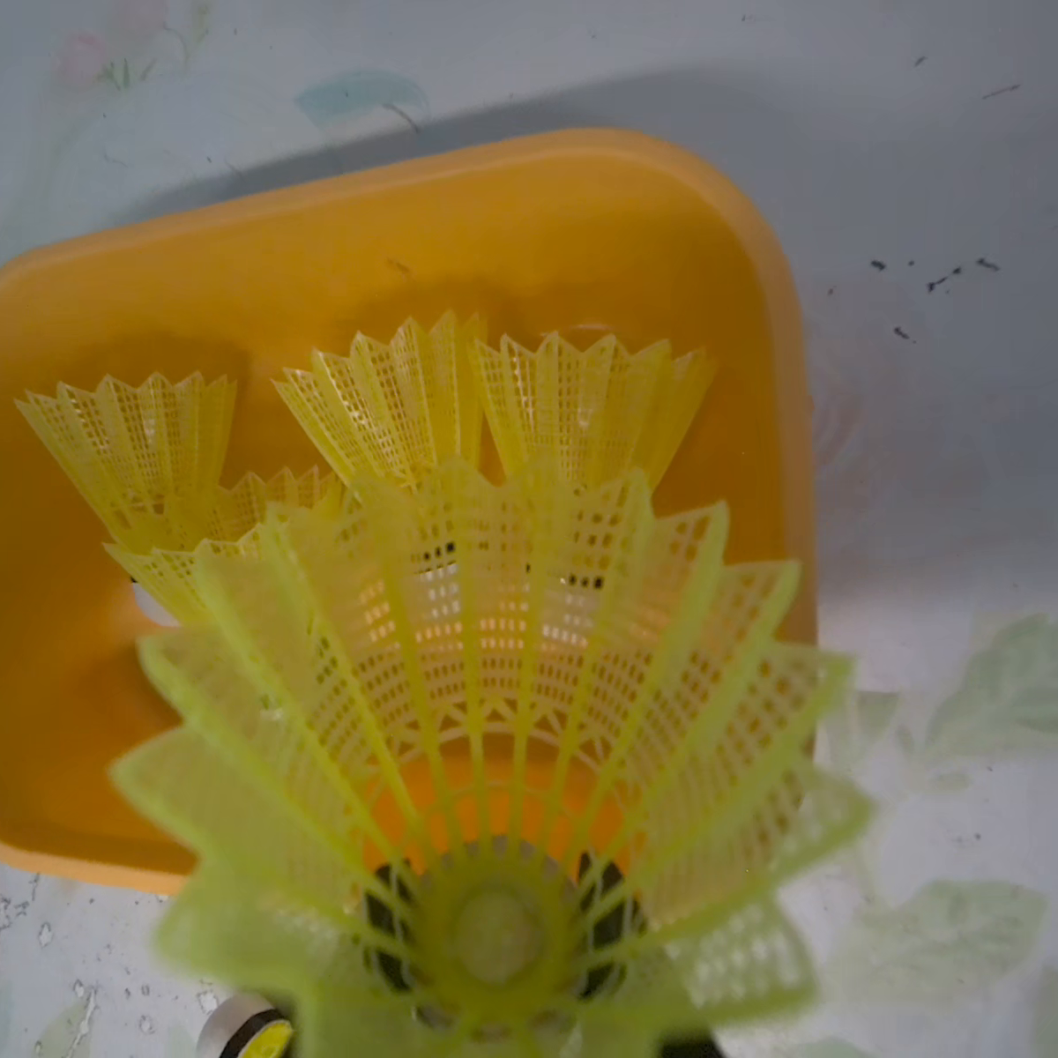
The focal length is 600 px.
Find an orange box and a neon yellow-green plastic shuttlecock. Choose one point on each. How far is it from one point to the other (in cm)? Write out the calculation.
Orange box: pixel (576, 233), depth ≈ 15.6 cm
Neon yellow-green plastic shuttlecock: pixel (593, 409), depth ≈ 16.5 cm
Offset in the image plane ≈ 4.2 cm
Depth offset = 16.5 − 15.6 = 0.9 cm
Total distance = √(offset in the image plane² + depth offset²) = √(4.2² + 0.9²) = 4.3 cm
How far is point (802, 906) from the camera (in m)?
0.17
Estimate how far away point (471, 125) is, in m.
0.22
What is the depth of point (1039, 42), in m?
0.17
